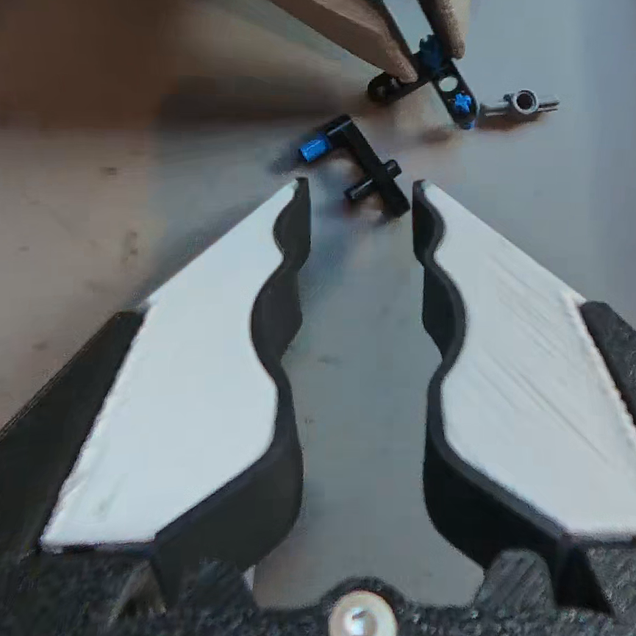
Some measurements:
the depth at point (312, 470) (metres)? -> 0.16 m
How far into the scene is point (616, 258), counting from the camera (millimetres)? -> 163 mm
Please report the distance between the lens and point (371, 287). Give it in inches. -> 6 in
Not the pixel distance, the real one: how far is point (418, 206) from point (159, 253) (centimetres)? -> 7 cm
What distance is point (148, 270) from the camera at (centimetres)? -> 15 cm
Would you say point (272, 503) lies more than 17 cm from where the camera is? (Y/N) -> N
